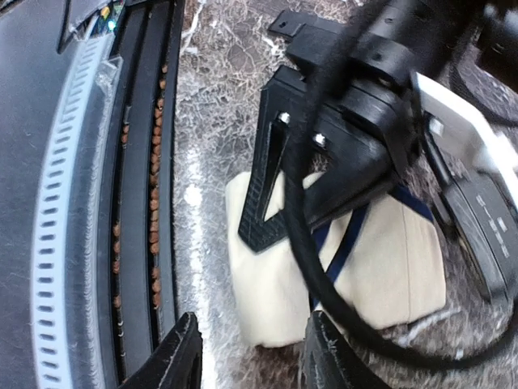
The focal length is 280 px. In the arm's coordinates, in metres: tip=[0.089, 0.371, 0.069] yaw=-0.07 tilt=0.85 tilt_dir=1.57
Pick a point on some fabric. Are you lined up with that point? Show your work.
Fabric: at (380, 250)
Going straight down, the gripper lands at: (256, 329)
Gap right in the image ≈ 0.069 m
Gap up in the image ≈ 0.038 m
Image right, in the arm's axes = (cos(yaw), sin(yaw)) = (cos(-0.07), sin(-0.07)) = (0.998, -0.070)
Image up, in the arm's axes = (-sin(yaw), cos(yaw)) = (0.070, 0.998)
Move = gap right · image right + gap up · image up = 0.069 · (0.998, -0.070) + 0.038 · (0.070, 0.998) = (0.072, 0.033) m
Target = tip + move = (0.089, 0.371) + (0.072, 0.033) = (0.161, 0.404) m
Distance to move = √(0.072² + 0.033²) = 0.079 m
Lined up (within 0.02 m)? 0.079 ≥ 0.02, so no
